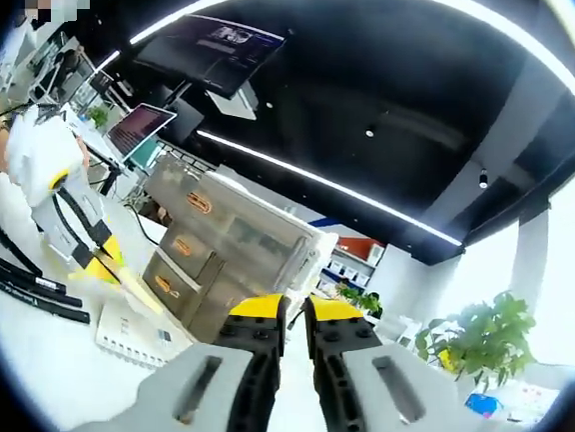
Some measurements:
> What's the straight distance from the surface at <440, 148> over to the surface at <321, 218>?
12.7 feet
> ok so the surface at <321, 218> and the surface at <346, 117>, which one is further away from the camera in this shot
The surface at <321, 218>
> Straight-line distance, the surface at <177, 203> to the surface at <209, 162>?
18.6 feet
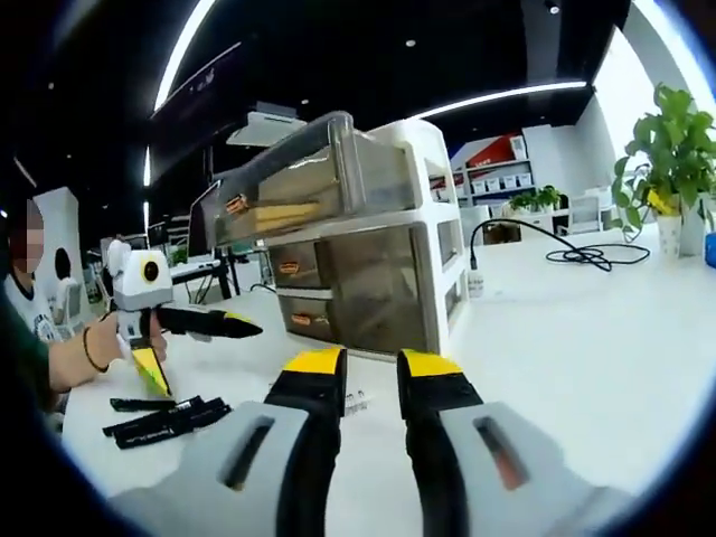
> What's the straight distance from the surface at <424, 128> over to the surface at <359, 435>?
0.9 feet
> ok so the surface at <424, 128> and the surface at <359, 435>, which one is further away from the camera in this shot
The surface at <424, 128>
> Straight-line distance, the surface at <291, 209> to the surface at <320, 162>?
0.1 feet
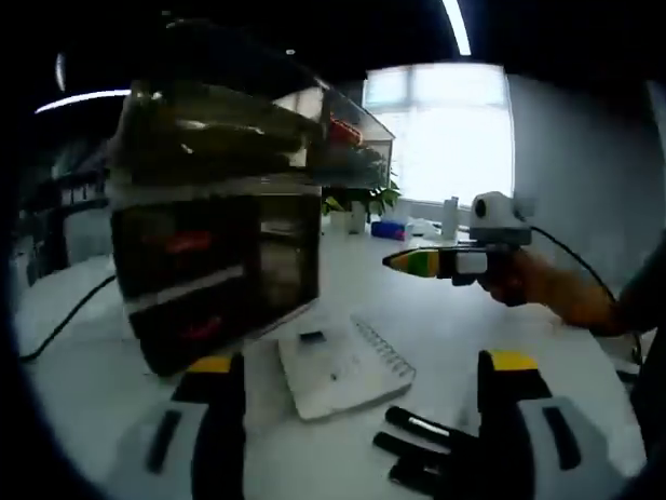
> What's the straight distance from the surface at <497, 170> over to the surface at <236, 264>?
7.7 feet
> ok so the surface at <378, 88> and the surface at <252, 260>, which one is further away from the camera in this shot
The surface at <378, 88>
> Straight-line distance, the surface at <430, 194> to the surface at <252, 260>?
7.5 feet
